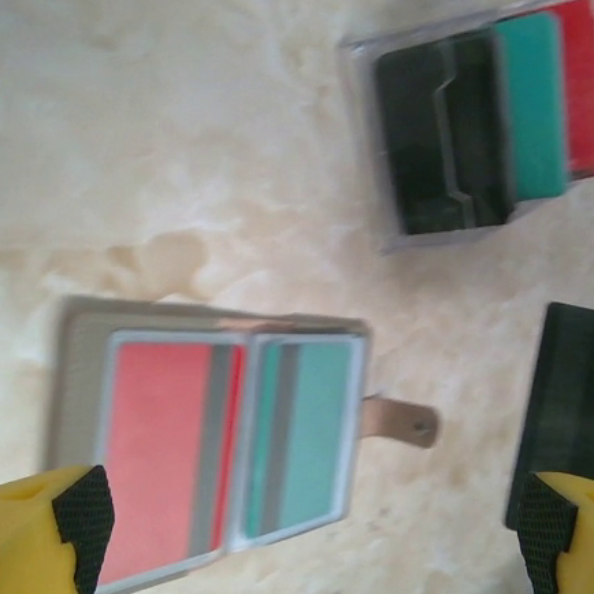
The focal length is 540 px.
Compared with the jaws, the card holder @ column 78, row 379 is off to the left.
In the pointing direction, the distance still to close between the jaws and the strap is 163 mm.
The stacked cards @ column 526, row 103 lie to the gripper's right.
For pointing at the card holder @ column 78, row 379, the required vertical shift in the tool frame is down.
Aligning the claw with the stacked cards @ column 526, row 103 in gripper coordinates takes 104 mm to the right and 43 mm up.
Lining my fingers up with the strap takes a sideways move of 47 mm to the right.
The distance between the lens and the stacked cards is 266 mm.
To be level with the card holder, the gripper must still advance 76 mm.
